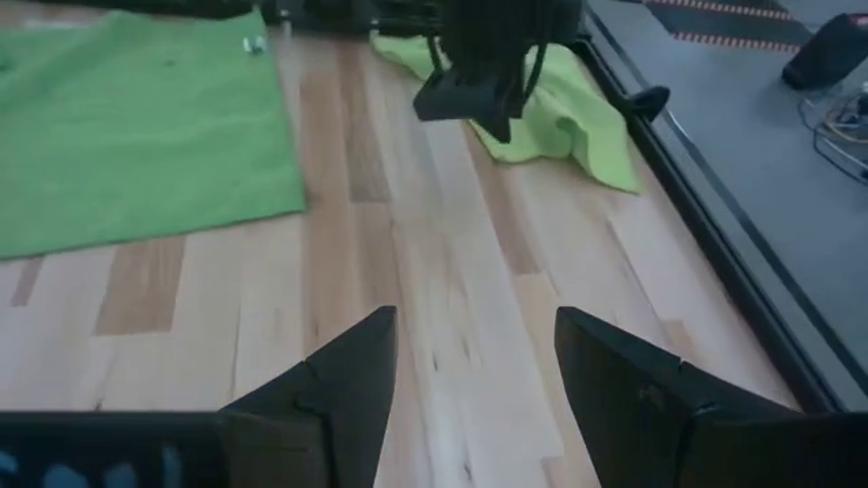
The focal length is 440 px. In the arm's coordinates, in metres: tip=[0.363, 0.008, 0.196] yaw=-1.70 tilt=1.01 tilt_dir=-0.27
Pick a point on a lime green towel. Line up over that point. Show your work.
Lime green towel: pixel (571, 126)
Going straight down, the gripper lands at: (378, 473)
Error right in the picture ≈ 0.176 m
Error up in the picture ≈ 0.333 m
Picture right, in the arm's axes = (cos(yaw), sin(yaw)) = (cos(-1.70), sin(-1.70)) = (-0.129, -0.992)
Picture up, in the arm's axes = (-sin(yaw), cos(yaw)) = (0.992, -0.129)
Move = error right × picture right + error up × picture up = 0.176 × (-0.129, -0.992) + 0.333 × (0.992, -0.129) = (0.308, -0.218) m
Goal = tip + move = (0.363, 0.008) + (0.308, -0.218) = (0.671, -0.210) m
Distance to move = √(0.308² + (-0.218)²) = 0.377 m
Lined up before moving (within 0.02 m)? 0.377 ≥ 0.02, so no
